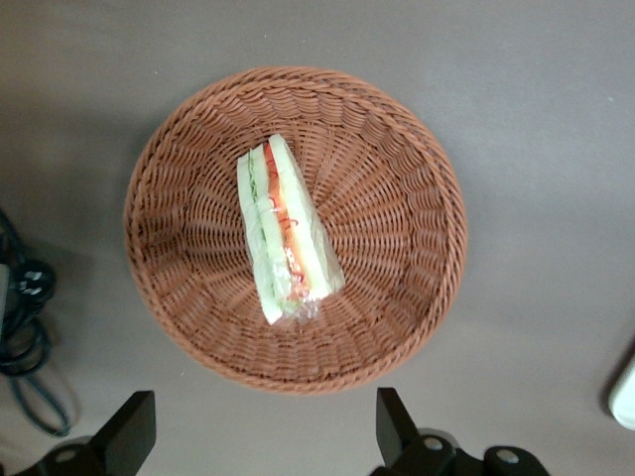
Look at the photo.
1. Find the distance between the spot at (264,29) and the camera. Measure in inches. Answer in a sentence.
The spot at (264,29) sits 12.9in from the camera.
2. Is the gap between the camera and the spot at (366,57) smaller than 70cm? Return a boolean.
true
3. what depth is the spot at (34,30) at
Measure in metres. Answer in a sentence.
Along the camera's viewing axis, the spot at (34,30) is 0.335m out.
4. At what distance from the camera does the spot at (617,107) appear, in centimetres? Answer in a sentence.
In camera coordinates, the spot at (617,107) has a depth of 33.6cm.
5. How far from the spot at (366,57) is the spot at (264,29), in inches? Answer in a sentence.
The spot at (264,29) and the spot at (366,57) sit about 3.6in from each other.
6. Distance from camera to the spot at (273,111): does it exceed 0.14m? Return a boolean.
true
